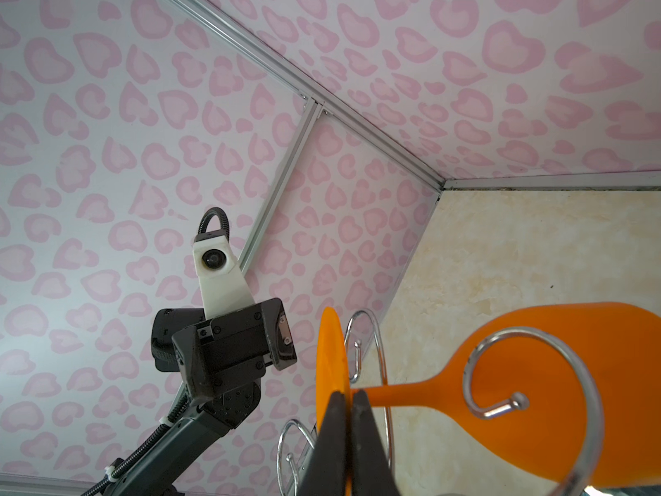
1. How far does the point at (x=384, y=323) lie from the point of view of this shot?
Roughly 73.4 cm.
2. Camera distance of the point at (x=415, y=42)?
Roughly 38.7 cm.
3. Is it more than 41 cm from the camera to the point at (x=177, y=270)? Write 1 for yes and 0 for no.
1
